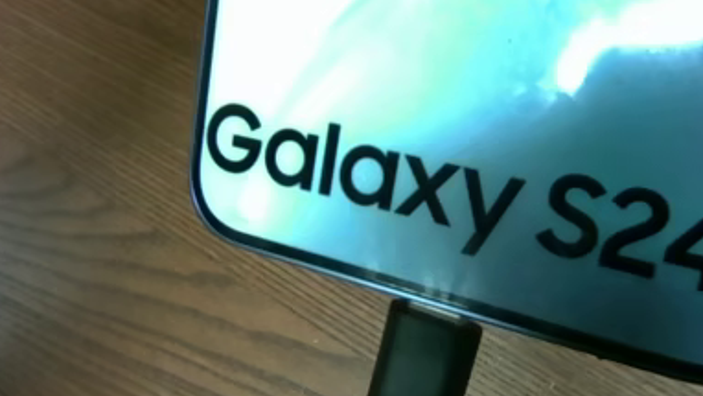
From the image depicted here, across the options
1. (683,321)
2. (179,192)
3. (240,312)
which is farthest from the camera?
(179,192)

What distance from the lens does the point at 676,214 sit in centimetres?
5.8

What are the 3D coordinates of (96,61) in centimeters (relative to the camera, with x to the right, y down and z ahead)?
(-13.3, -7.1, 33.1)

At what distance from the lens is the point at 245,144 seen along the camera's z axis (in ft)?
0.26

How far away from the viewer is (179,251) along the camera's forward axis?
29.5 cm

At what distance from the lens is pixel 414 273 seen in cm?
7.1

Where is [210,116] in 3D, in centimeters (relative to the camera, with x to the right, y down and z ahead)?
(-1.8, -1.1, 8.2)

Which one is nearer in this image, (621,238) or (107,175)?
(621,238)

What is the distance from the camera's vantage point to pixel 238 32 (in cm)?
7.8

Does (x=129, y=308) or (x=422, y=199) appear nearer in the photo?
(x=422, y=199)

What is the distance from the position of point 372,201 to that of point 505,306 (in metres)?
0.02

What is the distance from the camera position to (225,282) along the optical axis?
0.28 metres

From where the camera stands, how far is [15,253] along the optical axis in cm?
33.7

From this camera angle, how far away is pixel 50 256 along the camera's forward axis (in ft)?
1.07

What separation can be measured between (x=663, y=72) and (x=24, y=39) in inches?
14.64

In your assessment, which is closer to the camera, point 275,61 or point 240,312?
point 275,61

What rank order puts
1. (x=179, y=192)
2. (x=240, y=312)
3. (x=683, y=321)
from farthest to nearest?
(x=179, y=192), (x=240, y=312), (x=683, y=321)

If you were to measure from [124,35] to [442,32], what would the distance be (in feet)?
0.97

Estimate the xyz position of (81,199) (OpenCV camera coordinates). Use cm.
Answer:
(-13.9, 0.2, 32.3)

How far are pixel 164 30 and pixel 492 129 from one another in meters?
0.28

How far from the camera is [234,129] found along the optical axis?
0.08 metres

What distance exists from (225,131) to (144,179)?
0.24m

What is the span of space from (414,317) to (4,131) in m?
0.34
